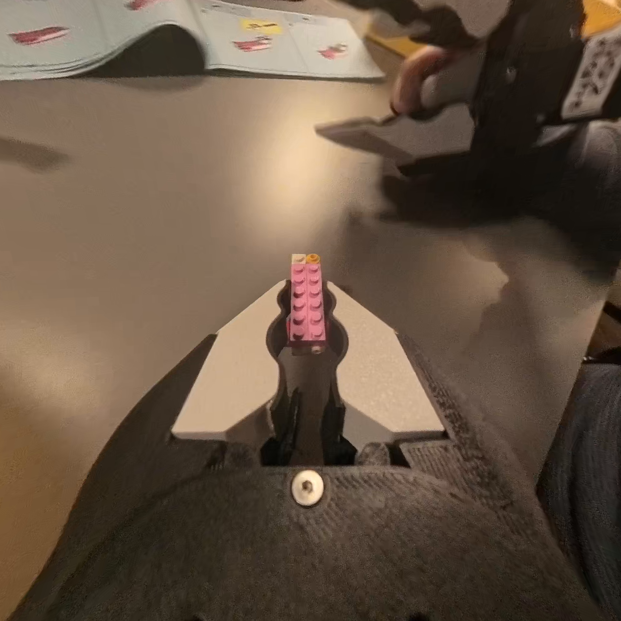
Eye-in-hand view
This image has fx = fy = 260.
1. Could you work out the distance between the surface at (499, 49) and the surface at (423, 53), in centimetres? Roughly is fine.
approx 6 cm
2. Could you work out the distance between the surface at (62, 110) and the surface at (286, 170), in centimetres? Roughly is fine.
approx 17 cm
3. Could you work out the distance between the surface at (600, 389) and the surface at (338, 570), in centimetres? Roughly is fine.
approx 29 cm
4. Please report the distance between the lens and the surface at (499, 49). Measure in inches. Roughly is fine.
Roughly 6 in from the viewpoint.
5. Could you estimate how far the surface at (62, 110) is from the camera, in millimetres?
Roughly 191 mm from the viewpoint.
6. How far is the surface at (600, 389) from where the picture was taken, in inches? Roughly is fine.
I'd estimate 8 in.
